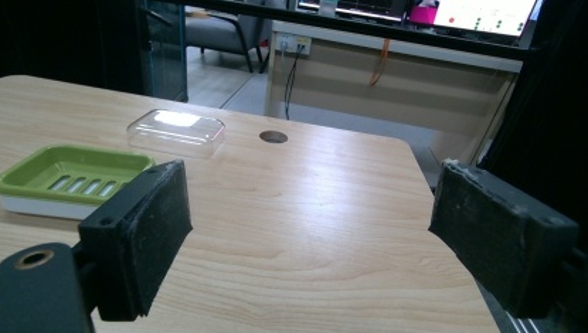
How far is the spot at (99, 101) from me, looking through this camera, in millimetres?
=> It's 574mm away.
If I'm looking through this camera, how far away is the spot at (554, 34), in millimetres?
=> The camera is 1022mm from the spot at (554, 34).
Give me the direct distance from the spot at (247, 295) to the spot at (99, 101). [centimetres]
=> Roughly 50.6cm.
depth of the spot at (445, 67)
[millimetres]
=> Maybe 1440mm.
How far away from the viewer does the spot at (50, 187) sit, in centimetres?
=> The depth is 32.9cm.
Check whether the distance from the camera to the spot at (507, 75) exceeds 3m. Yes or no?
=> no
